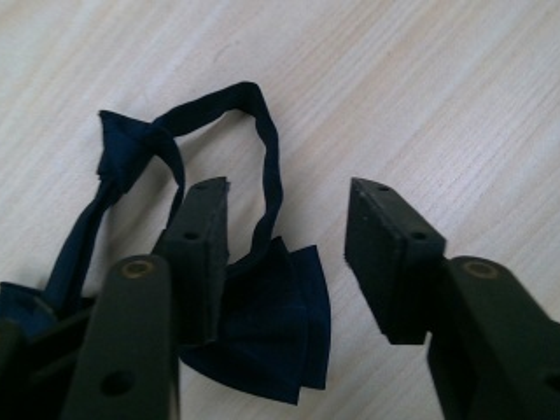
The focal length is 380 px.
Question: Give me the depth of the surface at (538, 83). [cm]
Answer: 14.6 centimetres

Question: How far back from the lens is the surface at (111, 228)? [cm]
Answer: 13.4 centimetres

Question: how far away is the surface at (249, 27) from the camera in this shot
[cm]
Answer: 14.1 centimetres

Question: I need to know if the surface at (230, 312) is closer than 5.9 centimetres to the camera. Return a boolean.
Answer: false

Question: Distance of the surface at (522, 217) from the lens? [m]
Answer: 0.143 metres

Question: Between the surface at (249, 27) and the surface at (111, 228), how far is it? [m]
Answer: 0.090 metres

